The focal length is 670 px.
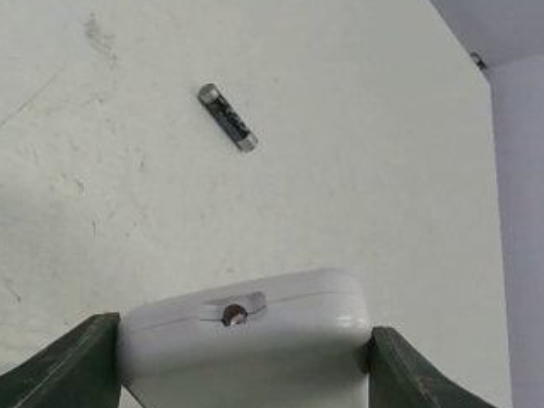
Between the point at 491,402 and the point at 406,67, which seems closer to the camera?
the point at 406,67

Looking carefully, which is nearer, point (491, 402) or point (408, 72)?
point (408, 72)

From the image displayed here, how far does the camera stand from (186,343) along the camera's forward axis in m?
0.129

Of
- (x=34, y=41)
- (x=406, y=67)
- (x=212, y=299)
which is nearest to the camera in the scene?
(x=212, y=299)

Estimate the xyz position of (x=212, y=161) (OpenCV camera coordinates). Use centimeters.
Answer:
(-3.0, -2.1, 34.3)

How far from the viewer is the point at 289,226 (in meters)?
0.395

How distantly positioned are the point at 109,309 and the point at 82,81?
9.4cm

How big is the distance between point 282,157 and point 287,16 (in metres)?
0.097

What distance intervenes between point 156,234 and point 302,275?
0.174 meters

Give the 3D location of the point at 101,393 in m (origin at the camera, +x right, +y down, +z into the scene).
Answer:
(-0.033, 0.036, 0.125)

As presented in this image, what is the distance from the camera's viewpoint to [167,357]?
0.130m

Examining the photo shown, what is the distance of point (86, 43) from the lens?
28.3 centimetres

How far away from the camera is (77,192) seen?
0.265 metres

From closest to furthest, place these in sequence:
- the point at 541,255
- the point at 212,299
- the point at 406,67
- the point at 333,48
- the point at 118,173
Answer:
the point at 212,299, the point at 118,173, the point at 333,48, the point at 406,67, the point at 541,255

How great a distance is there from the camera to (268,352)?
0.427ft

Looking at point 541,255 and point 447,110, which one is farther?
point 541,255

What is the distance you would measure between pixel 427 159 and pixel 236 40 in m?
0.293

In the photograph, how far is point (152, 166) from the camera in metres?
0.305

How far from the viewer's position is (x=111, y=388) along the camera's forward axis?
0.135 meters

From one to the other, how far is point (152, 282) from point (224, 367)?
0.164 m

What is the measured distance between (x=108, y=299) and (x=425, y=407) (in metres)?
0.195

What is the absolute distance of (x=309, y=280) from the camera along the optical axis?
132mm

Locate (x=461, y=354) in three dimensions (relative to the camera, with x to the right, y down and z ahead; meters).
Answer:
(0.176, 0.140, 0.615)
